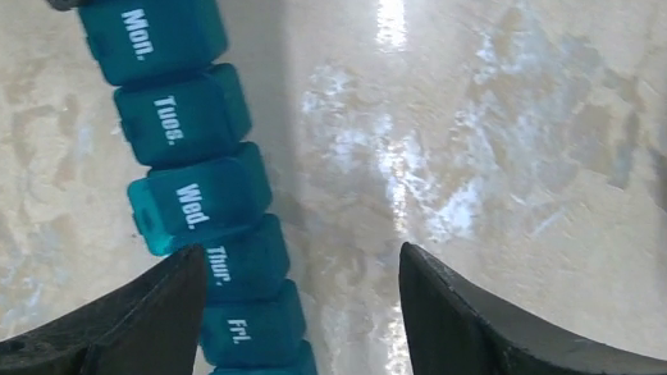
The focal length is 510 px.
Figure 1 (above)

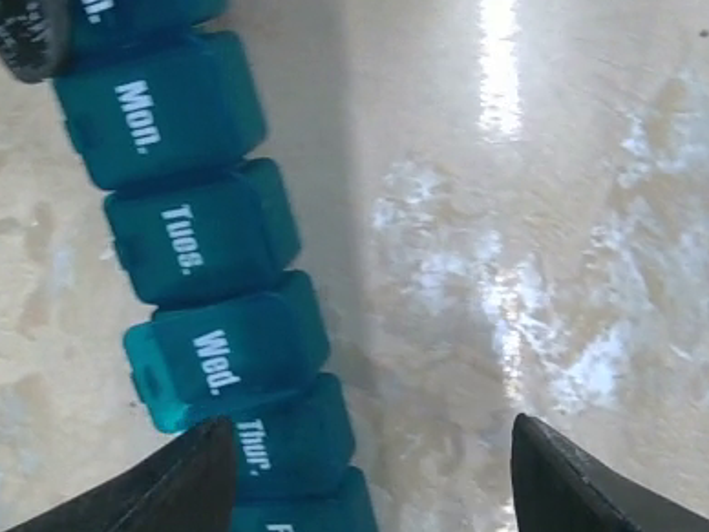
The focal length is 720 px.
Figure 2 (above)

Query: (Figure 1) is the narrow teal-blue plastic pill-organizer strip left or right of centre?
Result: left
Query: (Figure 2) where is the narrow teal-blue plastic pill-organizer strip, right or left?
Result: left
